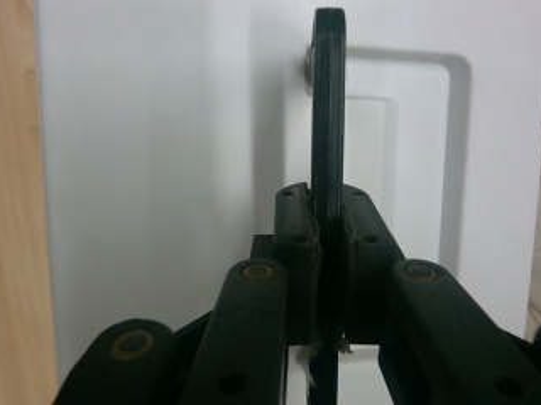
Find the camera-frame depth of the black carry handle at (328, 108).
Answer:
The camera is 8.1 centimeters from the black carry handle at (328, 108).
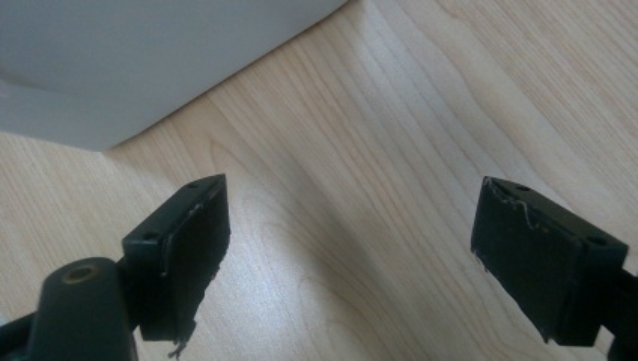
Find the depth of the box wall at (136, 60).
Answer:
The camera is 11.0 centimeters from the box wall at (136, 60).
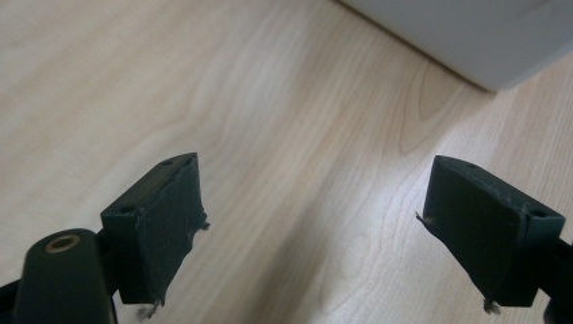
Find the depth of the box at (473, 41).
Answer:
The camera is 16.5 centimeters from the box at (473, 41).
